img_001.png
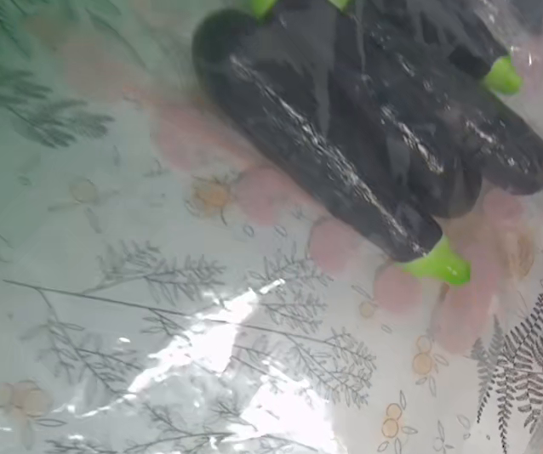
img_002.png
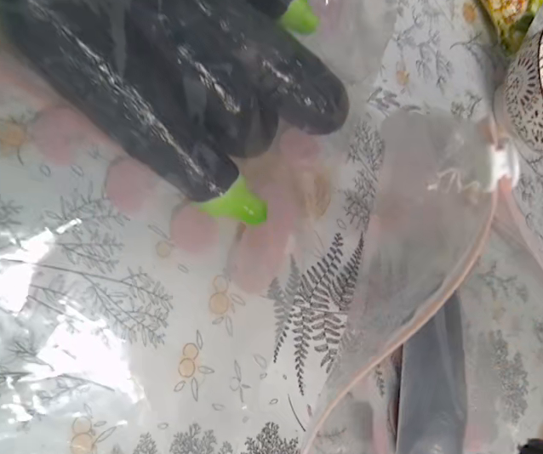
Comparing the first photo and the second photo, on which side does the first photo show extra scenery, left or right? left
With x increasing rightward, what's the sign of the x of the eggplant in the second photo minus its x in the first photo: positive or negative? negative
